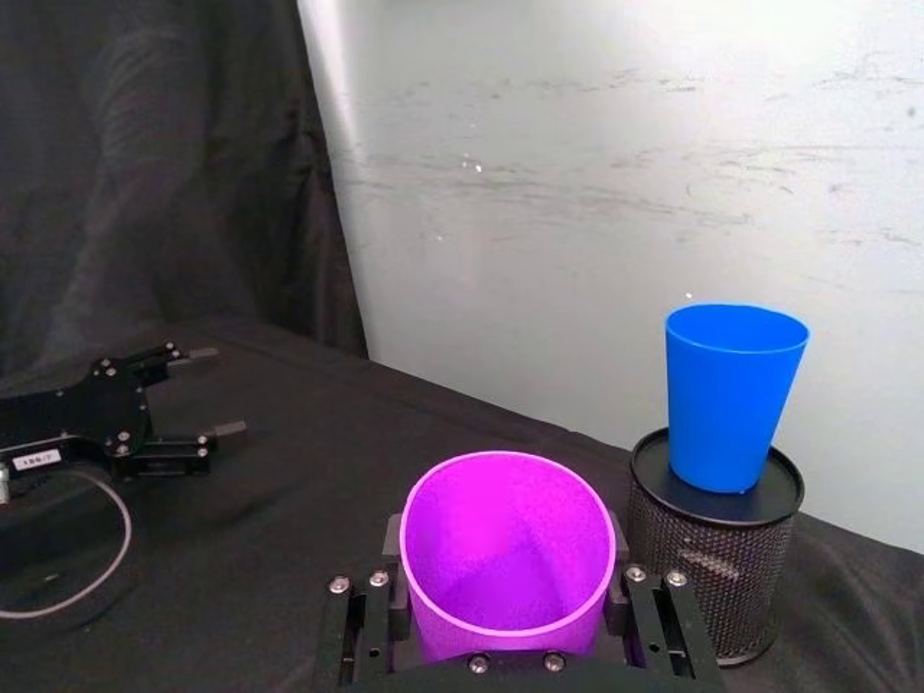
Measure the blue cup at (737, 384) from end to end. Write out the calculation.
Physical size ≈ 9.4 cm
Edge pixels: (737, 305), (737, 491)
Size in pixels = 491 − 305 = 186 px
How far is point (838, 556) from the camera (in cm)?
35.4
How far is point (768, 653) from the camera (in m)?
0.30
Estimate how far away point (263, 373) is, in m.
0.65
